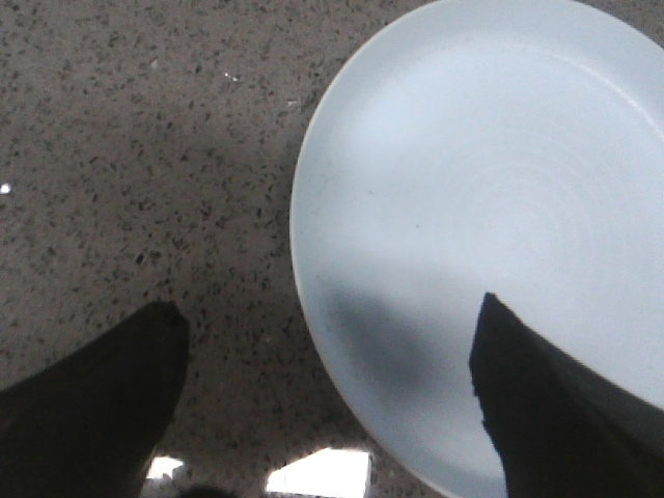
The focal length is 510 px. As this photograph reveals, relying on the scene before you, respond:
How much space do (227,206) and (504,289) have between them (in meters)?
0.110

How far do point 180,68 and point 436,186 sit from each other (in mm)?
108

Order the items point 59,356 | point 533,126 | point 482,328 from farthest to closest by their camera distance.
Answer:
point 533,126
point 59,356
point 482,328

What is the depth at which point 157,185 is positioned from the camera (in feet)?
0.599

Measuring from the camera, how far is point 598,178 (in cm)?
21.6

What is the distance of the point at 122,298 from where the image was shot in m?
0.172

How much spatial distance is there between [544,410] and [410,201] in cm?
12.1

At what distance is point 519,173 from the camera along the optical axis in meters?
0.209

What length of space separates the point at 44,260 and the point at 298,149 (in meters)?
0.096

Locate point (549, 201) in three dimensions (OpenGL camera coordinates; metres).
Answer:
(0.088, 0.010, -0.209)

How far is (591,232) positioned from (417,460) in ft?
0.380

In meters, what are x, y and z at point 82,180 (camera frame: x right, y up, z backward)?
(-0.087, 0.016, -0.178)

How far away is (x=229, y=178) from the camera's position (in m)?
0.188

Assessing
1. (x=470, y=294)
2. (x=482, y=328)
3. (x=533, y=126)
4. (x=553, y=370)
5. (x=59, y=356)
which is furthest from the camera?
(x=533, y=126)

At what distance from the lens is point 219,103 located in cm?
19.3

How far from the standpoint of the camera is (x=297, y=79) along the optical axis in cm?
20.1

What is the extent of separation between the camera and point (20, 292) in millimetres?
167

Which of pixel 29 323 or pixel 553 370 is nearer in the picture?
pixel 553 370

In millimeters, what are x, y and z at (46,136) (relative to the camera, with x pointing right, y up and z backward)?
(-100, 31, -179)

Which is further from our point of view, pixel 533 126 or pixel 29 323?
pixel 533 126

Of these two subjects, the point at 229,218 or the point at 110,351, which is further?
the point at 229,218

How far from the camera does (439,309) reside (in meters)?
0.191

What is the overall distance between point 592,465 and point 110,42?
0.197m
